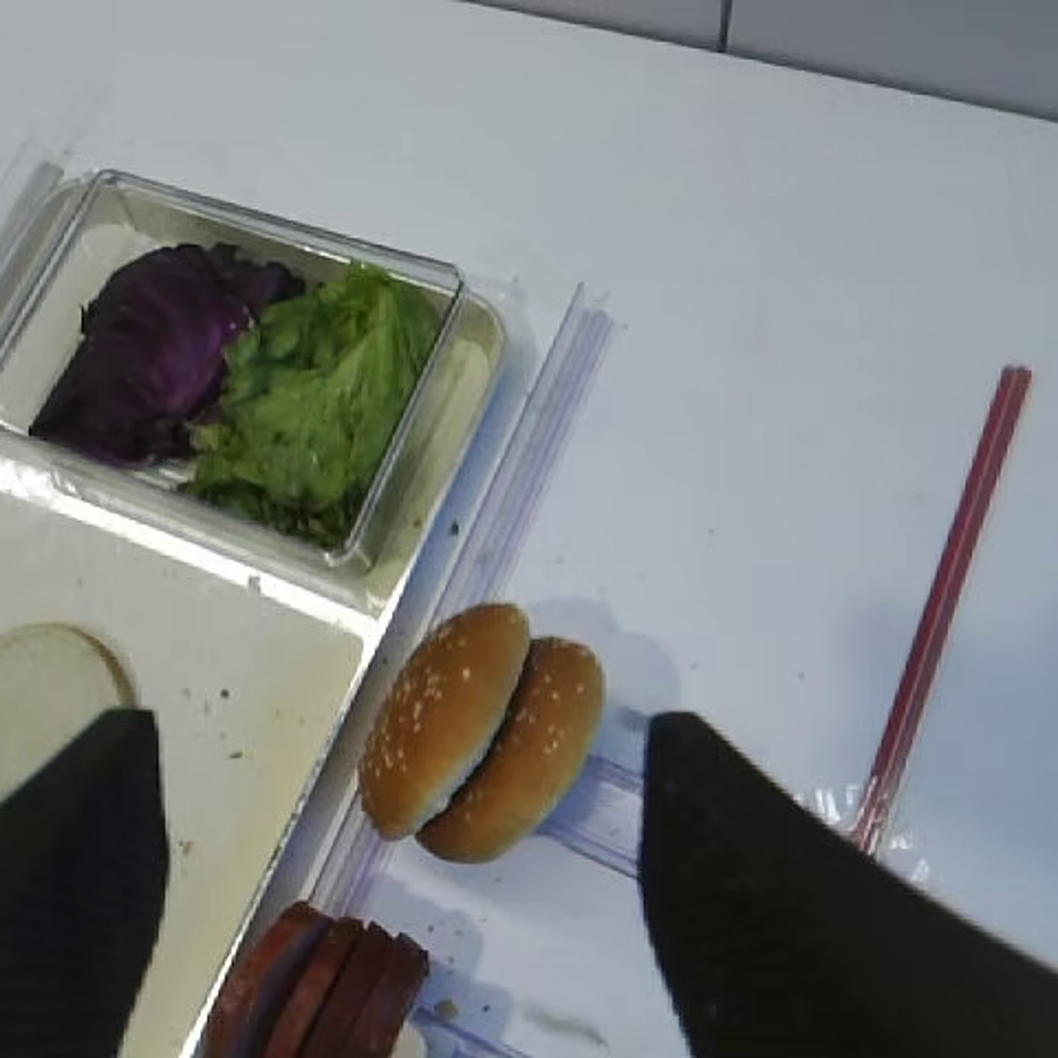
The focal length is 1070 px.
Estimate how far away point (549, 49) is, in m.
0.54
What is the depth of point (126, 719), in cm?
11.3
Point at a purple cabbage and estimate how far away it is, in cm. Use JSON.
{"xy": [146, 373], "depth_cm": 47.3}
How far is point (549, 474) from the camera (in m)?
0.47
